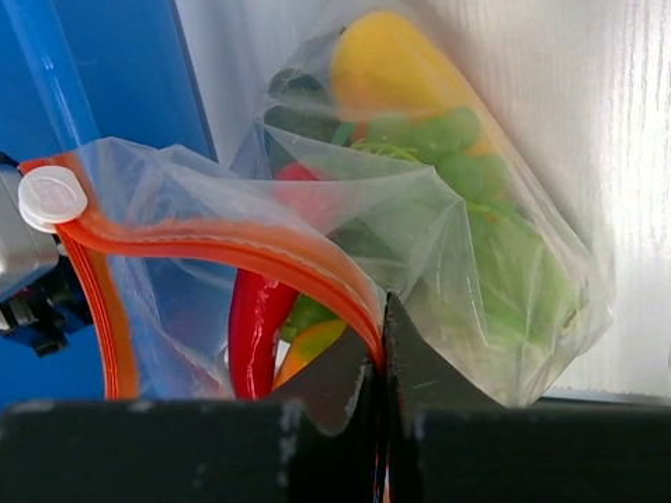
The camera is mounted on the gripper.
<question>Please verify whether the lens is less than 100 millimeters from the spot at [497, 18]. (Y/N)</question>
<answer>N.</answer>
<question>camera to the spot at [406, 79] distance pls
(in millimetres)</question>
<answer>260 millimeters.</answer>
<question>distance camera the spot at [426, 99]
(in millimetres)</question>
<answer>260 millimeters.</answer>
